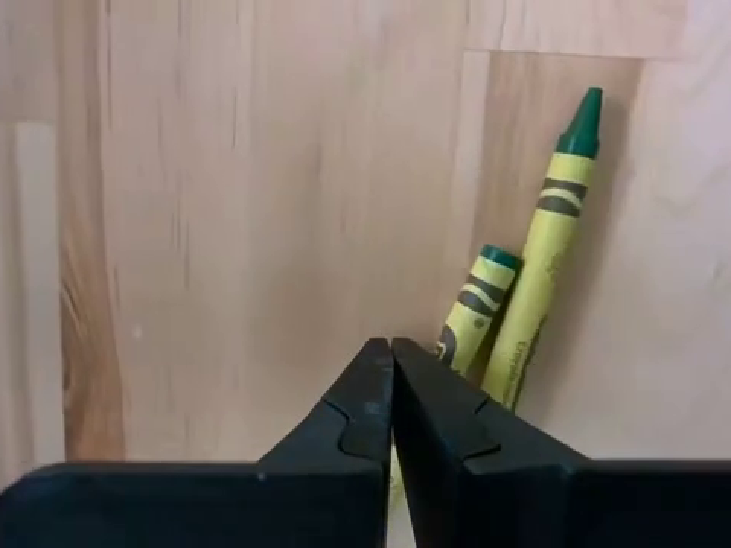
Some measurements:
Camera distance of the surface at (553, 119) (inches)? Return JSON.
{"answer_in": 4.1}
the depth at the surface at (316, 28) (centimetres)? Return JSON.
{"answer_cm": 10.2}
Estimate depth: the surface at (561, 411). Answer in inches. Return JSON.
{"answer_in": 4.4}
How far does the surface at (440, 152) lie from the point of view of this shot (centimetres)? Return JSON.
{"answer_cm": 10.6}
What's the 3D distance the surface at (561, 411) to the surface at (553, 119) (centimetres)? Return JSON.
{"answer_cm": 6.4}
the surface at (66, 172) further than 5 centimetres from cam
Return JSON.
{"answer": true}
